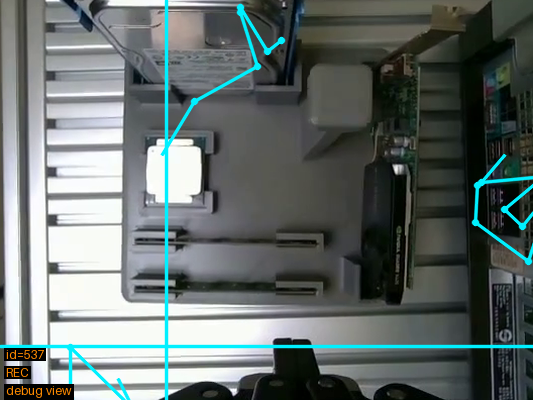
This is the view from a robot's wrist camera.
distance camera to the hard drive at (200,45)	21.8 cm
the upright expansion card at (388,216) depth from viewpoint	24.8 cm
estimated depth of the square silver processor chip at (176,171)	30.5 cm
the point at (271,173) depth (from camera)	31.9 cm
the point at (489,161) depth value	30.8 cm
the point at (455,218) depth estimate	32.9 cm
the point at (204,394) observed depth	9.9 cm
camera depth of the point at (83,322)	32.6 cm
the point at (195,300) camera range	32.1 cm
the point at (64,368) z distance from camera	32.7 cm
